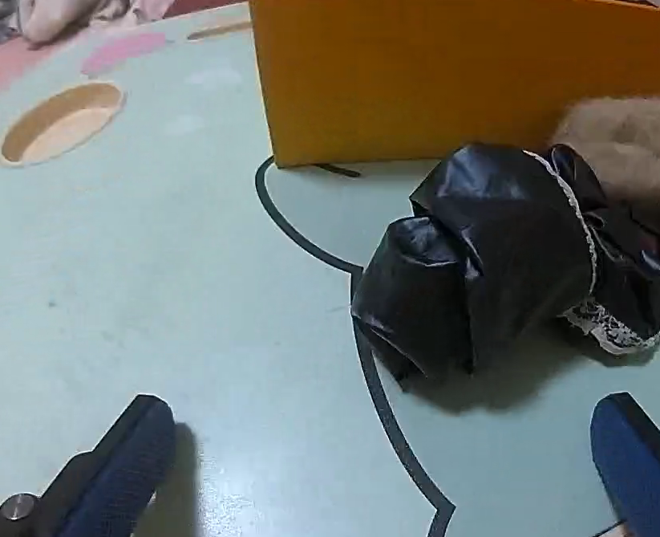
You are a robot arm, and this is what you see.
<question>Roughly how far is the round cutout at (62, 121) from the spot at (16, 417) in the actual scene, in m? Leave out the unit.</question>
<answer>0.184</answer>
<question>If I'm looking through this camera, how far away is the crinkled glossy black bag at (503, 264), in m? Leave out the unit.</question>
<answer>0.093</answer>
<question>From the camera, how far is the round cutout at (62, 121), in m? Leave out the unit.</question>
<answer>0.241</answer>
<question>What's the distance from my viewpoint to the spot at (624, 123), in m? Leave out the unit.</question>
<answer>0.132</answer>
